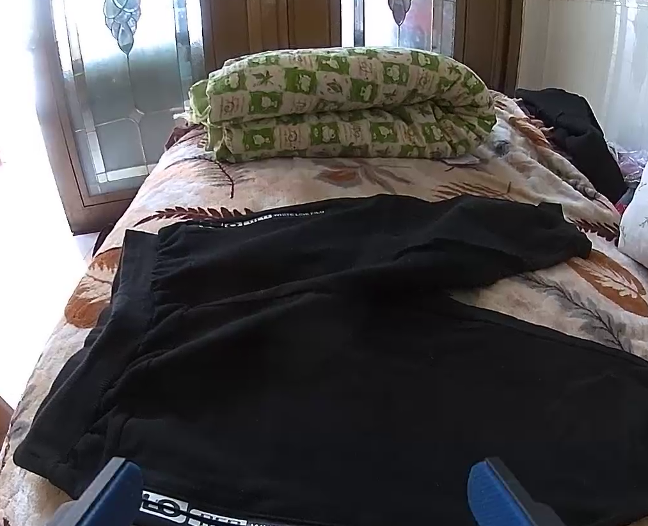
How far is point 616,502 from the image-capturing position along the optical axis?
164 mm

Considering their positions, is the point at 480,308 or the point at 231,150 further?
the point at 231,150

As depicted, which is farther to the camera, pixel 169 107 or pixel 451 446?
pixel 169 107

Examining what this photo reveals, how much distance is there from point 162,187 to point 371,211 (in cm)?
30.4

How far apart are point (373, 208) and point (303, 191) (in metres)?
0.098

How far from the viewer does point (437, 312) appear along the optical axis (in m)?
0.305

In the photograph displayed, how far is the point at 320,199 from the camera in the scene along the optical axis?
1.540 ft

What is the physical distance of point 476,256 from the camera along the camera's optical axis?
0.342 meters

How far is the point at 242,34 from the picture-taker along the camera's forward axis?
1.056 meters

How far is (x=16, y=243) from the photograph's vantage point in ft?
4.433

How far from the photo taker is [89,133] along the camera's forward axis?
1.181m

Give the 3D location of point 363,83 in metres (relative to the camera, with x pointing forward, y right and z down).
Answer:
(0.522, 0.057, -0.261)

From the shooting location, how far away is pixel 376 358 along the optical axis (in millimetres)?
261

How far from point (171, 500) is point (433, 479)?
0.145 m

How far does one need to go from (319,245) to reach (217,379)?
0.167 m

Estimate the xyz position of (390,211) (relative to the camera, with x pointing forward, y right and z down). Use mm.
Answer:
(427, 72, -58)

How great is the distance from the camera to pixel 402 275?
0.997ft

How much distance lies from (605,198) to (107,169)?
1459 mm

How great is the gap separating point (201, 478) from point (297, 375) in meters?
0.090

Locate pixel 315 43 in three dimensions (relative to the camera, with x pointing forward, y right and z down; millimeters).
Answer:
(1089, -18, -693)

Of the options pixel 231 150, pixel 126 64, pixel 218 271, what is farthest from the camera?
pixel 126 64

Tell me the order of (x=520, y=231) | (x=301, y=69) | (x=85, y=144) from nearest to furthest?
(x=520, y=231), (x=301, y=69), (x=85, y=144)

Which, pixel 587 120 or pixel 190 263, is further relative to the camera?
pixel 587 120
